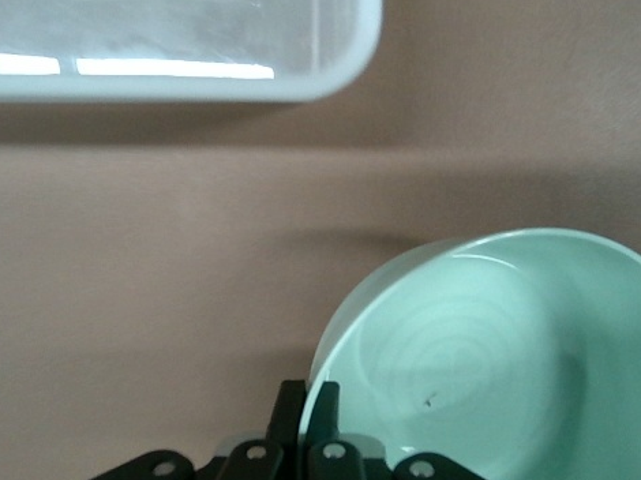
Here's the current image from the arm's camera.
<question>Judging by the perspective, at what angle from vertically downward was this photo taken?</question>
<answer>9°</answer>
